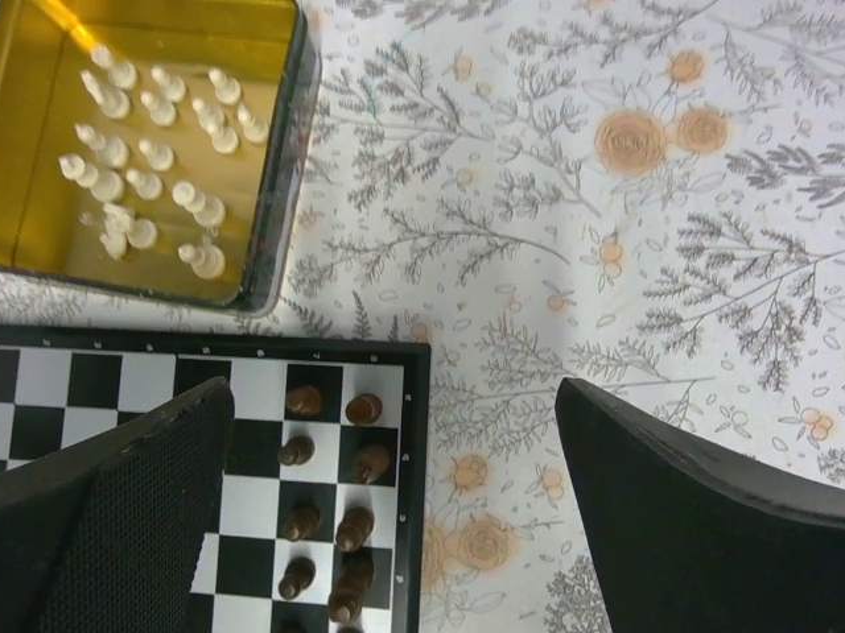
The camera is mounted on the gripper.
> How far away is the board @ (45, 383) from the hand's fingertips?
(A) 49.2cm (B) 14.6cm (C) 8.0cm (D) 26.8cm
D
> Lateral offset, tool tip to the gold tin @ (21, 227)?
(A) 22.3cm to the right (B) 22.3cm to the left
B
